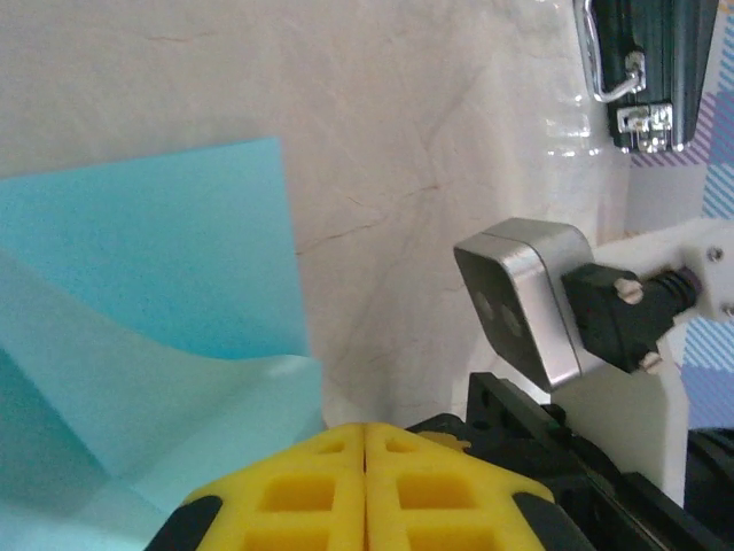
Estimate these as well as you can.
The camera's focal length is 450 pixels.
<question>From the camera's point of view, which is nearer: the case at <648, 57> or the surface at <469, 209>?</question>
<answer>the surface at <469, 209></answer>
<question>Quick check: how far is the case at <648, 57> from the paper at <149, 264>?</question>
<answer>approximately 16 inches</answer>
<question>In this image, is the paper at <149, 264> over 6 inches away from the camera? Reply YES or NO.</question>
<answer>NO</answer>
<question>How much distance lies between the surface at <314, 482> and the surface at <294, 239>, point to point?</question>
<answer>approximately 3 inches</answer>
<question>What depth would a depth sensor at the camera report for the surface at <619, 470>?</question>
<answer>approximately 5 inches</answer>
<question>In this image, is the surface at <294, 239> over 9 inches away from the camera? Reply YES or NO.</question>
<answer>NO</answer>
